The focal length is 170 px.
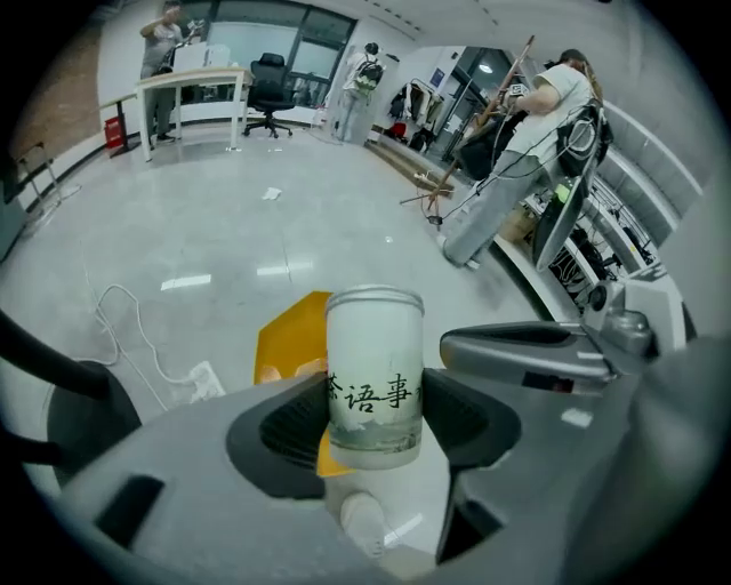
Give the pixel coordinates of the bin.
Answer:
(292, 336)

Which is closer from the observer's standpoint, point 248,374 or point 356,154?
point 248,374

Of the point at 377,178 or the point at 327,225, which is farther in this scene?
the point at 377,178

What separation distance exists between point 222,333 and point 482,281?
53.96 inches

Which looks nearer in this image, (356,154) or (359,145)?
(356,154)

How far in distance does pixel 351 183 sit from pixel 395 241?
70.3cm

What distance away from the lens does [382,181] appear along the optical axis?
1.521m

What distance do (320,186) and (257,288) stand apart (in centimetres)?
85.8

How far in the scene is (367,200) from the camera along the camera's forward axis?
1.111m

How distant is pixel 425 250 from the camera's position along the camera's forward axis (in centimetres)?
99.2

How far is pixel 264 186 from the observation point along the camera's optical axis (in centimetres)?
79.9

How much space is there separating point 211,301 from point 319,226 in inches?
20.95

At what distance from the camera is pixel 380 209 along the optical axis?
3.601 ft

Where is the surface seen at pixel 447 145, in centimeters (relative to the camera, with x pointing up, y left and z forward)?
(423.8, -220.1, 387.8)

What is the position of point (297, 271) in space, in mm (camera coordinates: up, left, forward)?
(71, 255, 570)

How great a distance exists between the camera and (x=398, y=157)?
7.466 ft

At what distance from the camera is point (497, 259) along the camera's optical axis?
1495 mm

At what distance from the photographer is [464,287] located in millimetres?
929

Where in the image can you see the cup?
[376,378]
